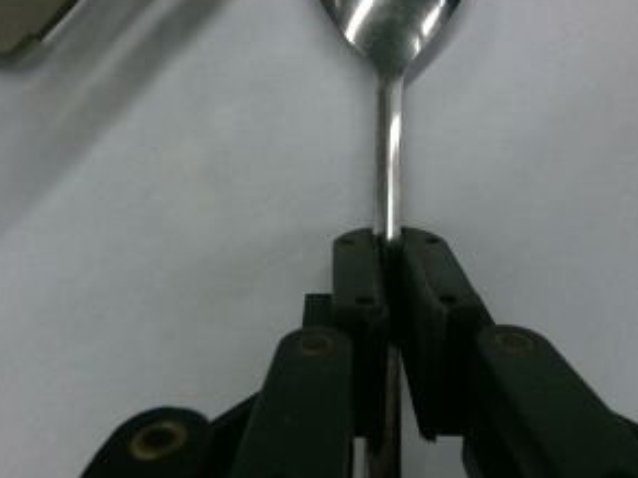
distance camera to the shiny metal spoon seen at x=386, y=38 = 89 millimetres
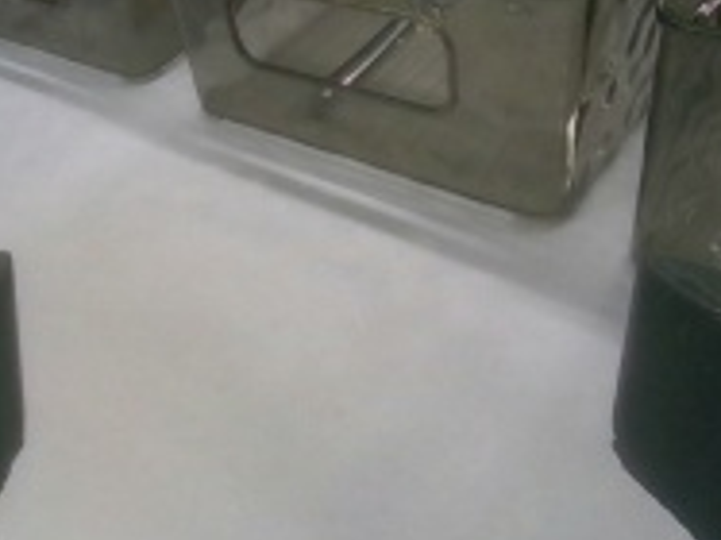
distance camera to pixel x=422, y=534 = 195 millimetres
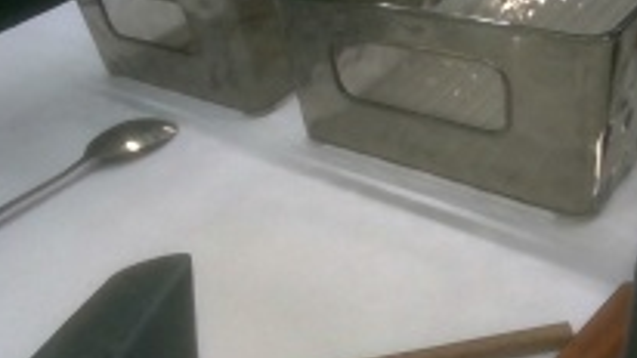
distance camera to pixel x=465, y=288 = 241 millimetres
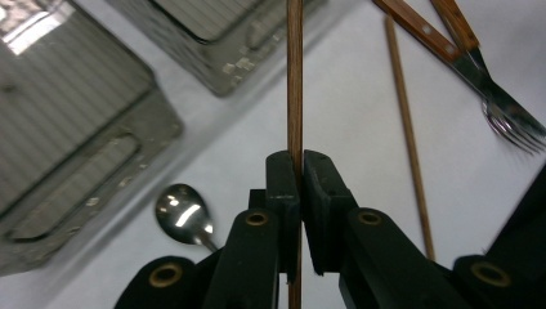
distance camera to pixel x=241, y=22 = 171 millimetres
